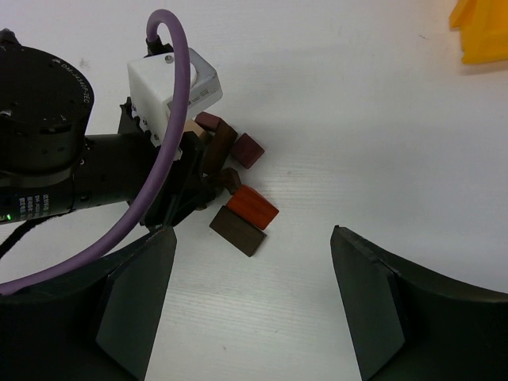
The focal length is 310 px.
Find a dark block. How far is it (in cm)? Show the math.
Position in the image: (246, 237)
Endpoints: (215, 217), (259, 246)
Size in the image = √((259 − 215)² + (246 − 217)²) = 53 px
Physical size ≈ 6.0 cm
Depth = focal length × physical size ÷ size in the image = 310 × 6.0 ÷ 53 = 35.1 cm
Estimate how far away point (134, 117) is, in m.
0.254
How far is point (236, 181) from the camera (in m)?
0.338
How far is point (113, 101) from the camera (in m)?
0.418
